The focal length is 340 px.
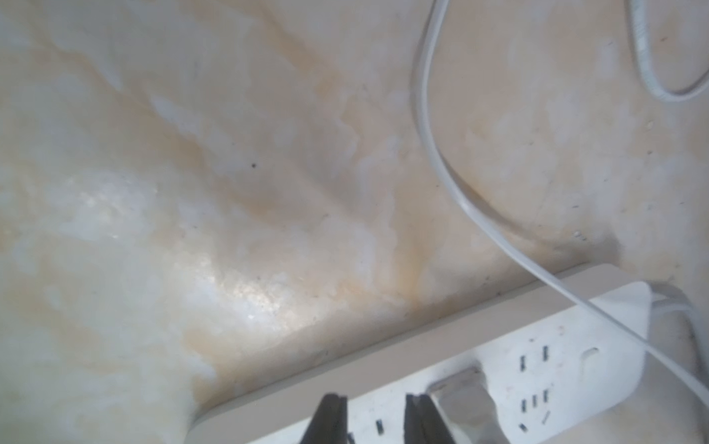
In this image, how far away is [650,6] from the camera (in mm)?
142

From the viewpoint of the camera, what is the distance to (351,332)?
0.511 feet

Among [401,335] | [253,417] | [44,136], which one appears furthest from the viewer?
[401,335]

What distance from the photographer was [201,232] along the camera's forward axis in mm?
123

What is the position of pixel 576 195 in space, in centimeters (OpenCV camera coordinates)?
(11.1, -1.3, 16.5)

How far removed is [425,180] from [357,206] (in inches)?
1.22

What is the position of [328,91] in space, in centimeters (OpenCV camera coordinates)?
(-0.9, -4.4, 11.9)

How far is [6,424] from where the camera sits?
0.406ft

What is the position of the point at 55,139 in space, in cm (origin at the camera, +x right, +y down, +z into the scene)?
(-9.0, -2.4, 10.2)

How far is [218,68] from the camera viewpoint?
0.107 m

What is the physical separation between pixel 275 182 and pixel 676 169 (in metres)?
0.212

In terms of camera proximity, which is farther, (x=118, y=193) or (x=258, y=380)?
(x=258, y=380)

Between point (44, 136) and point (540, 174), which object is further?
point (540, 174)

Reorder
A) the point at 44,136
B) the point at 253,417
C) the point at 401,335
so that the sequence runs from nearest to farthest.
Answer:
the point at 44,136, the point at 253,417, the point at 401,335

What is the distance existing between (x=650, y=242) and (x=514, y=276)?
0.091 m

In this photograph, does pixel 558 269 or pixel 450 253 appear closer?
pixel 450 253

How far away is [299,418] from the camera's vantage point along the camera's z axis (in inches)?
5.43

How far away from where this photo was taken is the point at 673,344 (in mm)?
229

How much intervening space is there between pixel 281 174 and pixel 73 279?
77 millimetres

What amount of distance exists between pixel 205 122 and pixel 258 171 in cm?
2.3

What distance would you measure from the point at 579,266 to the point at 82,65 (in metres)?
0.226

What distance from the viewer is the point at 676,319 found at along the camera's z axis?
0.221m

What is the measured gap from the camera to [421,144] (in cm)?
13.5
